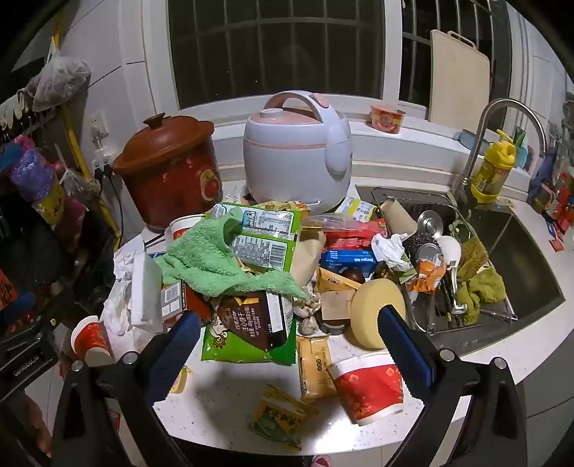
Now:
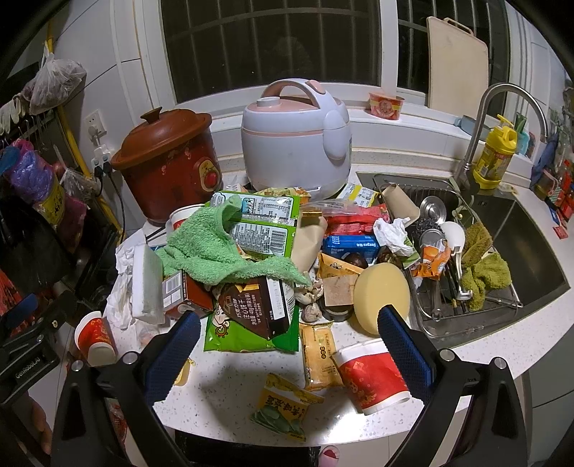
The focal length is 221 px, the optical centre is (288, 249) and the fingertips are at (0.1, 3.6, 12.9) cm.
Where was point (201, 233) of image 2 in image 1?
[202, 245]
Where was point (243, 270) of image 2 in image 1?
[243, 284]
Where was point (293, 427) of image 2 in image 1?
[290, 437]
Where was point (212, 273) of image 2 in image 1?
[212, 286]
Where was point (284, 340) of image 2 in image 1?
[281, 352]
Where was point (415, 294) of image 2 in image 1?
[410, 308]
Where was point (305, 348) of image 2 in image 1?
[302, 360]
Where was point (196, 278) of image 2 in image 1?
[196, 289]
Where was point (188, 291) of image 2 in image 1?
[187, 301]
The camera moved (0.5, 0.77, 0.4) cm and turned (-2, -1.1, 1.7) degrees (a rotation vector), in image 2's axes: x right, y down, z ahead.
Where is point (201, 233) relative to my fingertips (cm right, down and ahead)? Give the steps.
Same point in image 1: (202, 245)
Lens distortion: small
With the camera's turn undone = (202, 245) rotated by (2, 1.1, -1.7) degrees = (207, 240)
Parallax in y = 240 - 233 = 7 px, too small to triangulate
Depth by eye ~ 23.6 cm
Right of the camera ~ -9.9 cm
Down from the camera ~ -1.8 cm
From the fingertips = (right, down, depth) - fingertips = (-9.9, -1.8, 23.6) - (0.1, 3.6, 12.9) = (-10.0, -5.4, 10.7) cm
Between the fingers? no
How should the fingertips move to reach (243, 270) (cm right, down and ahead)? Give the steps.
Same point in image 1: (243, 284)
Lens distortion: small
With the camera's turn undone = (243, 284) rotated by (2, 1.1, -1.7) degrees = (249, 277)
Parallax in y = 277 - 270 = 7 px, too small to triangulate
Depth by eye ~ 21.1 cm
Right of the camera = (x - centre x) * depth / focal length = (243 - 288) * 21.1 / 221 = -4.3 cm
Down from the camera = (y - centre y) * depth / focal length = (270 - 249) * 21.1 / 221 = 2.0 cm
From the fingertips = (right, down, depth) - fingertips = (-4.3, 2.0, 21.1) - (0.1, 3.6, 12.9) = (-4.4, -1.6, 8.2) cm
Between the fingers? no
